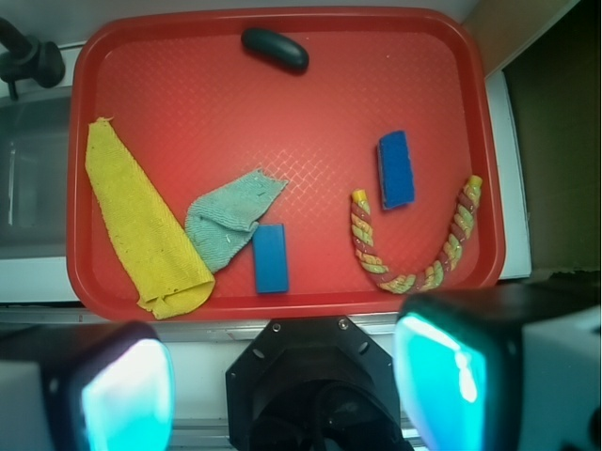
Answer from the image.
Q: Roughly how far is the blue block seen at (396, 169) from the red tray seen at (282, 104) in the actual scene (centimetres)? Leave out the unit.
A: 12.9
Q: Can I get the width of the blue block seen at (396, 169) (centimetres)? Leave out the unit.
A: 3.1
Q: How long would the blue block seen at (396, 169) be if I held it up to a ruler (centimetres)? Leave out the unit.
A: 7.1
